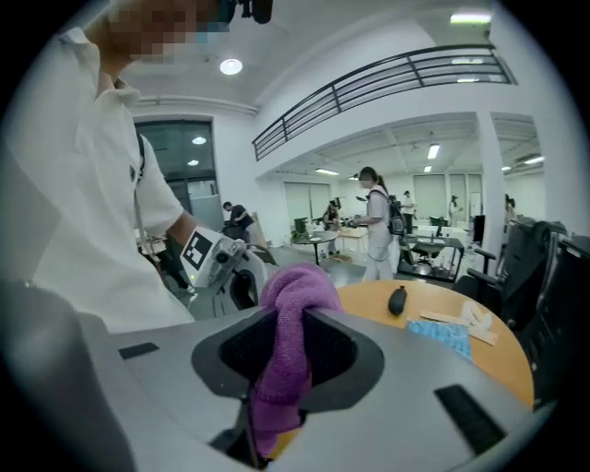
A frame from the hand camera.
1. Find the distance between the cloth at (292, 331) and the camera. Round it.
~0.1 m.
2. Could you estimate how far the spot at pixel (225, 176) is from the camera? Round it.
~3.5 m.
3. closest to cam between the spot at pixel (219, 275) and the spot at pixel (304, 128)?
The spot at pixel (219, 275).
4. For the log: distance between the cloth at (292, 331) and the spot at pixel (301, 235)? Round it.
~2.2 m.
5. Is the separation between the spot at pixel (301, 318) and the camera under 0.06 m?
No.
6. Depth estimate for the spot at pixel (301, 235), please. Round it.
~2.3 m.
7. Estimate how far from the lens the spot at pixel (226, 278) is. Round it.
~0.2 m.
